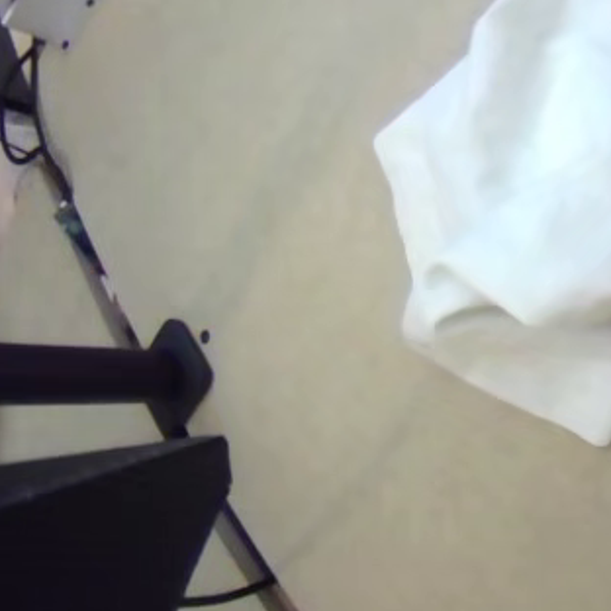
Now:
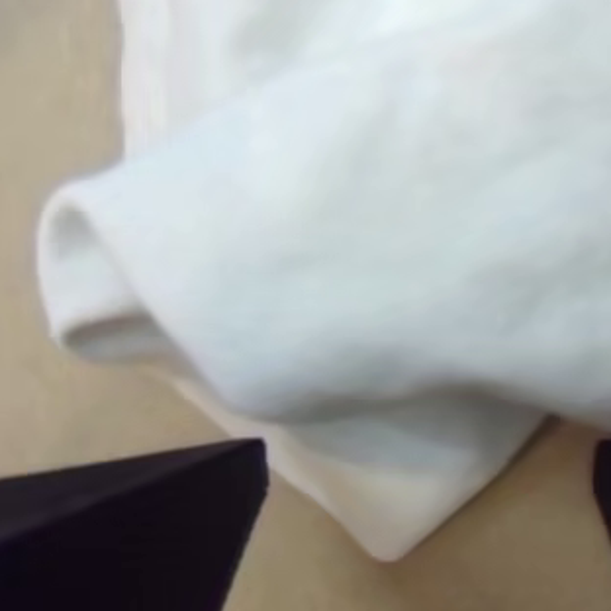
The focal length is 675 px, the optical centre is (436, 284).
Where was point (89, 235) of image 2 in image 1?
[447, 274]
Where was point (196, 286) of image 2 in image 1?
[504, 281]
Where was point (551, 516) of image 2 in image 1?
out of view
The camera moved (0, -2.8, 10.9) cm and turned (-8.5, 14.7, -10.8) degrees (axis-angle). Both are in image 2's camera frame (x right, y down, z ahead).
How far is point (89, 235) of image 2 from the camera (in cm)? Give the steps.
Same point in image 1: (447, 274)
Lens distortion: too large to triangulate
Depth ~ 7.2 cm
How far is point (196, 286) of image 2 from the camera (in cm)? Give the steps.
Same point in image 1: (504, 281)
Lens distortion: too large to triangulate
Depth ~ 6.6 cm
